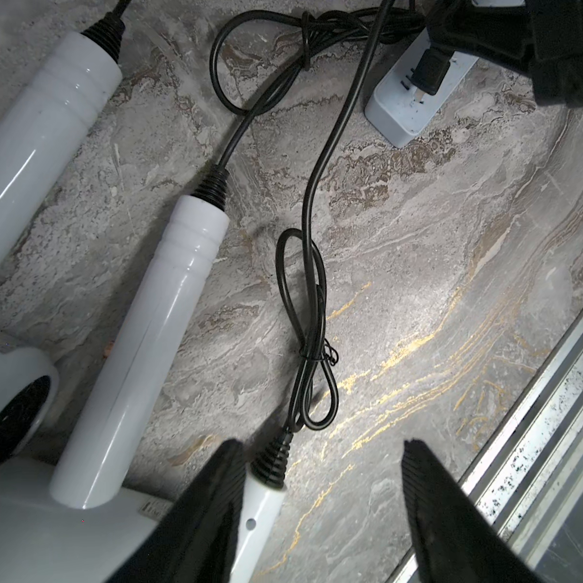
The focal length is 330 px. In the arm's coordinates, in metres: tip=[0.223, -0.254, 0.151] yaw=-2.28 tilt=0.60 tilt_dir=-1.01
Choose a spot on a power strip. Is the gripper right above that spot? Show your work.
Power strip: pixel (402, 108)
Where the gripper would land: (286, 370)
Offset right in the image ≈ 0.077 m
Offset up in the image ≈ 0.173 m
Image right, in the arm's axes = (cos(yaw), sin(yaw)) = (cos(-2.28), sin(-2.28)) = (-0.651, -0.759)
Image up, in the arm's axes = (-sin(yaw), cos(yaw)) = (0.759, -0.651)
Move = offset right · image right + offset up · image up = 0.077 · (-0.651, -0.759) + 0.173 · (0.759, -0.651) = (0.081, -0.171) m
Goal = tip + move = (0.223, -0.254) + (0.081, -0.171) = (0.304, -0.425) m
Distance to move = √(0.081² + (-0.171)²) = 0.189 m
Lined up (within 0.02 m)? 0.189 ≥ 0.02, so no
